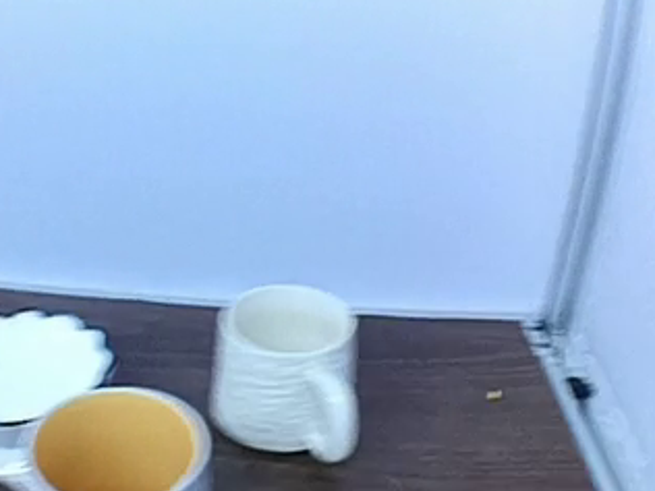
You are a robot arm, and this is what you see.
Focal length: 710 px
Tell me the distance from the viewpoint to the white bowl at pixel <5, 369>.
49.7 centimeters.
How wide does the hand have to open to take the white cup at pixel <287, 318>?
9.8 centimeters.
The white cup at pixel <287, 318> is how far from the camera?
50.9 centimeters.
